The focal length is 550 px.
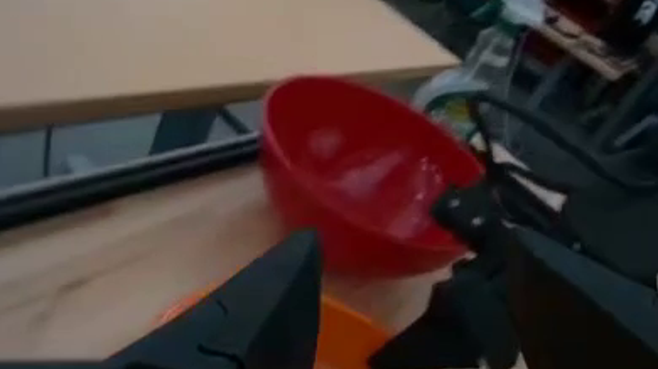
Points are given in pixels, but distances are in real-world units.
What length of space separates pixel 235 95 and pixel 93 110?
0.578 feet

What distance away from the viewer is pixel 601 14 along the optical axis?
11.498 ft

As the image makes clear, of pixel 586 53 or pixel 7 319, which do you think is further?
pixel 586 53

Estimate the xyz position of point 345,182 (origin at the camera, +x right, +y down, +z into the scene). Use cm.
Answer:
(1.8, -0.2, 58.5)

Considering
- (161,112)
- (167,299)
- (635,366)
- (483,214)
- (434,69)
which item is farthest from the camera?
(434,69)

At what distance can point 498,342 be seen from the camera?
0.958 ft

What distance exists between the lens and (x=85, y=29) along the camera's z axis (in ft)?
2.009

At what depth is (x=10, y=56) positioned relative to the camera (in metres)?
0.522

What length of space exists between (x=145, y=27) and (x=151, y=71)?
9.7cm

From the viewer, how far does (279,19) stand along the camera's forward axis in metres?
0.875

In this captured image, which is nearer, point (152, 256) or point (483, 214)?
point (483, 214)

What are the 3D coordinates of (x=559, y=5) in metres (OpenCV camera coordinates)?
(1.534, -1.191, 3.465)

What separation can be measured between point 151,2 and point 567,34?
2.687m

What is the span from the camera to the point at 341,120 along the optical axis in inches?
23.81

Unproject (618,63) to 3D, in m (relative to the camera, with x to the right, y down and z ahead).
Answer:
(1.544, -0.648, 2.762)

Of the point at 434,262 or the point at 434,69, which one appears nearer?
the point at 434,262

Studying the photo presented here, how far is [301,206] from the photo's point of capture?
44.7 centimetres

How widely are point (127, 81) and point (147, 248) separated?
199 mm

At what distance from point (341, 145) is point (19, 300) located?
0.333 meters

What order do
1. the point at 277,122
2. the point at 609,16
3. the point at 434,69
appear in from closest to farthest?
the point at 277,122
the point at 434,69
the point at 609,16

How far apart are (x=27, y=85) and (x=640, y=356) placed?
546mm

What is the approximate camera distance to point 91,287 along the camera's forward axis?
418 millimetres

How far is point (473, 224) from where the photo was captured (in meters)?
0.354
